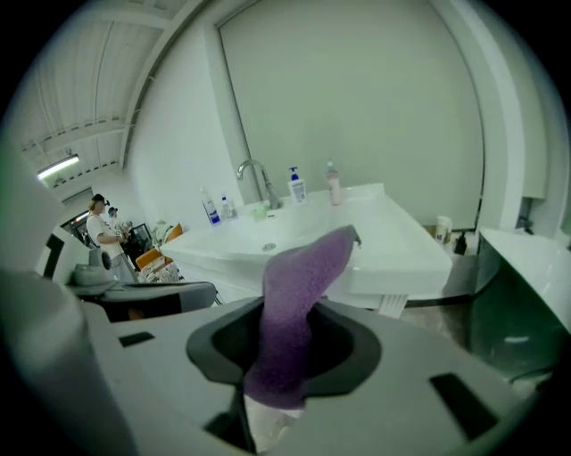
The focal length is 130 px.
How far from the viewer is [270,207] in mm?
677

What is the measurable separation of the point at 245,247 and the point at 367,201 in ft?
1.925

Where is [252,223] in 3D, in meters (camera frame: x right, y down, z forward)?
(-0.186, -0.028, 0.696)

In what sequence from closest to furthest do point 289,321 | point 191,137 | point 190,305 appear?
point 289,321 < point 190,305 < point 191,137

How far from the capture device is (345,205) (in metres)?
0.510

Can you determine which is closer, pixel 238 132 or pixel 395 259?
pixel 395 259

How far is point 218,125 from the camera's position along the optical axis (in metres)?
0.643

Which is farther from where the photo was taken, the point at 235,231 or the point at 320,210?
the point at 235,231

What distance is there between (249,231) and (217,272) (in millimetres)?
337

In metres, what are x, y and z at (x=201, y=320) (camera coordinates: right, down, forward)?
(-0.047, 0.050, 0.058)

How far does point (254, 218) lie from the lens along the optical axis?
679 millimetres

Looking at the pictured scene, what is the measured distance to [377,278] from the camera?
5.93 inches

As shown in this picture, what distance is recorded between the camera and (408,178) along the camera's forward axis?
1.826ft

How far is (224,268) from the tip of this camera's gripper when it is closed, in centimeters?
24.2

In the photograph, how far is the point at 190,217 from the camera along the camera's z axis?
1173 mm

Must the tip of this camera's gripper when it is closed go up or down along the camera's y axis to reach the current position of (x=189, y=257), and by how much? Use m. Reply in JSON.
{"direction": "down", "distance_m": 0.040}

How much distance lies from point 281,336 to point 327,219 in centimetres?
49.3

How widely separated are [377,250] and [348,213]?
26.7 centimetres

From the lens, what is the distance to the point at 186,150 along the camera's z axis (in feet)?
2.722

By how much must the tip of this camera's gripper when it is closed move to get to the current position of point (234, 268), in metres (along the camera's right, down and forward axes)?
(-0.109, 0.033, 0.170)

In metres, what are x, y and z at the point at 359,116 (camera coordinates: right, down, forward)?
(0.374, -0.584, 0.519)

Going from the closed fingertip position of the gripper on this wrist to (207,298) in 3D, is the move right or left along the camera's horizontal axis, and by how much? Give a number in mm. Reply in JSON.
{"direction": "left", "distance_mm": 75}

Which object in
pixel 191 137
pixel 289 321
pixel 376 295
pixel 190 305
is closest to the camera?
pixel 289 321

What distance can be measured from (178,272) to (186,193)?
2.306ft

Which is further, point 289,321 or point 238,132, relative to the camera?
point 238,132

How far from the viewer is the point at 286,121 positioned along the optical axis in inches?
26.14

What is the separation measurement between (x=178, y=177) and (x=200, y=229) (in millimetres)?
728
